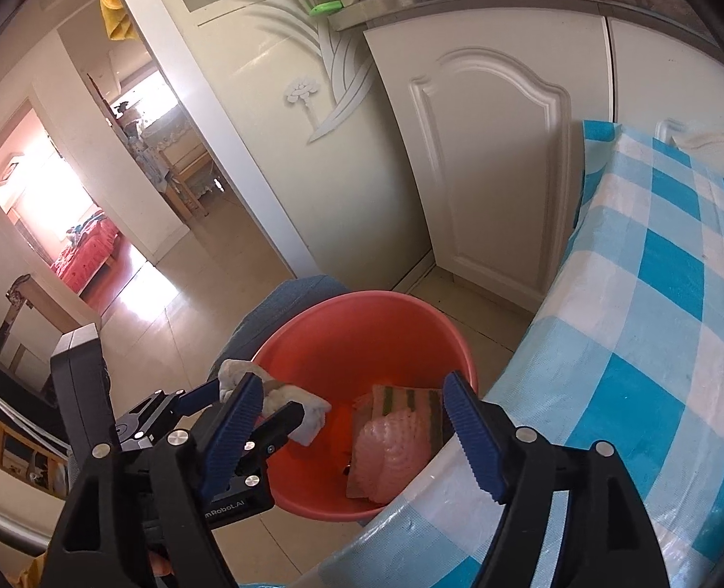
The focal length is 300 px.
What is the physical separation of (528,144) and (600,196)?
247 mm

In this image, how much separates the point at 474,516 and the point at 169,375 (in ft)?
4.68

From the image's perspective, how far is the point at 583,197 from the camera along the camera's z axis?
22.5 cm

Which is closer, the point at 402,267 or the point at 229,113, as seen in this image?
the point at 229,113

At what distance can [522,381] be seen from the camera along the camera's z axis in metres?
0.12

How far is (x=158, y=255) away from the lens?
2026 millimetres

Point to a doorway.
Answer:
(42,198)

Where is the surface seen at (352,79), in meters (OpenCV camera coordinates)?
(-0.016, -0.439, 0.491)

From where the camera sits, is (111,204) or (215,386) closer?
(215,386)

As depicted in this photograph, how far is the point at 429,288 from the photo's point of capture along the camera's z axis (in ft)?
2.91

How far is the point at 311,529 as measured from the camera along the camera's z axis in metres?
0.56

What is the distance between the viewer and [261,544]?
55.1 centimetres

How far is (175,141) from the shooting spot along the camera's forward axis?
166.4 cm

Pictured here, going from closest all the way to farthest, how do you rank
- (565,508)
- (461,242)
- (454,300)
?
(565,508)
(461,242)
(454,300)

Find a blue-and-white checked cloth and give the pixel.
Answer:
(643, 318)

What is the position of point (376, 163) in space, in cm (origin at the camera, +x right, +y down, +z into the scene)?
(3.4, -30.1, 64.1)

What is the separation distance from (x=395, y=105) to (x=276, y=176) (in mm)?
266

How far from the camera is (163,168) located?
1.79m

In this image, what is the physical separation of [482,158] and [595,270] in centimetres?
38.9

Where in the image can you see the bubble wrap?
[388,453]
